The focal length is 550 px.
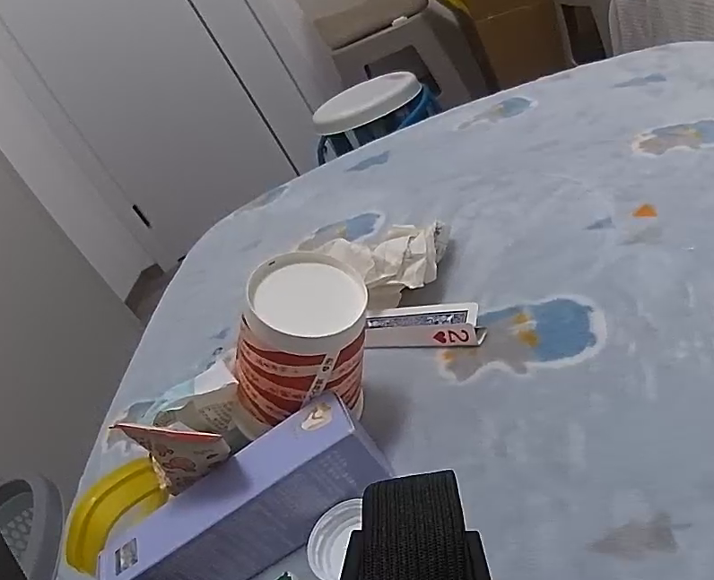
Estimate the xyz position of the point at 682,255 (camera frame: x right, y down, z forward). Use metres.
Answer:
(0.174, -0.027, 0.263)

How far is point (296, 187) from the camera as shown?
64.4 centimetres

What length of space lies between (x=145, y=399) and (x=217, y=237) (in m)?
0.27

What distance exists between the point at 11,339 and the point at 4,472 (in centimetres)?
23.8

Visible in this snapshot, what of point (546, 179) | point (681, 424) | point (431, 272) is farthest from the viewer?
point (546, 179)

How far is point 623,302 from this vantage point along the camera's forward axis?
0.841 feet

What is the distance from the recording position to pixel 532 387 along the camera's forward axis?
0.24 m

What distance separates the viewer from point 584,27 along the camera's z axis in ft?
3.90

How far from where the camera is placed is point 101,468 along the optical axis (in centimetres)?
38.2

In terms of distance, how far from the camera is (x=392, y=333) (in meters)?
0.31

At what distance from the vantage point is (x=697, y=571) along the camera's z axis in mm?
140

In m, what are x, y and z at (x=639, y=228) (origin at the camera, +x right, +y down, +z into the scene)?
(0.165, -0.043, 0.296)

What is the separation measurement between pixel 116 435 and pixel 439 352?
0.28 m

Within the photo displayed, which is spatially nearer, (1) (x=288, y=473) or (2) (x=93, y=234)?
(1) (x=288, y=473)

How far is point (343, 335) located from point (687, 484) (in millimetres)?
149

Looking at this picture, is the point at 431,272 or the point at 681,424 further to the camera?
the point at 431,272

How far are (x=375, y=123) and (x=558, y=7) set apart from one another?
0.56m

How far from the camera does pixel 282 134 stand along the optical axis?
1.91m

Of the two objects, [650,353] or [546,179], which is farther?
[546,179]

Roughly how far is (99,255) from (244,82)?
813 mm

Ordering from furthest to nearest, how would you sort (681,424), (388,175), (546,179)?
(388,175) > (546,179) > (681,424)

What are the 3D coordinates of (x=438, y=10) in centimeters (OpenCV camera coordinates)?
(20.7, -82.6, 144.4)

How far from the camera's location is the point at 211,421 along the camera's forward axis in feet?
0.84
